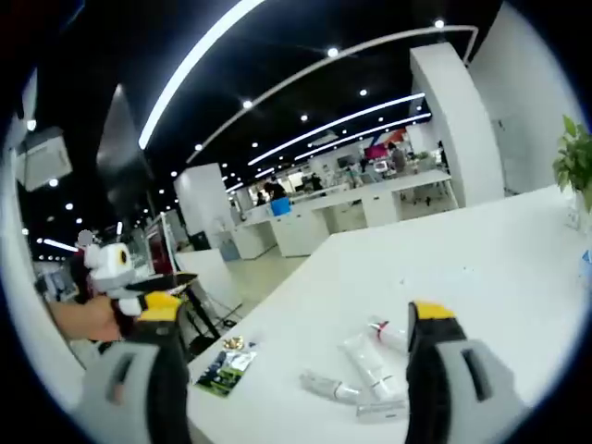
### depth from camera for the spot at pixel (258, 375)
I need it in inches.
12.9 in

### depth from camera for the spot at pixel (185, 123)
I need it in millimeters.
2636 mm

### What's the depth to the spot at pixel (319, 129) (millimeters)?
4813 mm

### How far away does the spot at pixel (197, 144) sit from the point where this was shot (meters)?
3.459 m

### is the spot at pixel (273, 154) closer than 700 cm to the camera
yes

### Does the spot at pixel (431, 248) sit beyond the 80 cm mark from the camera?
no

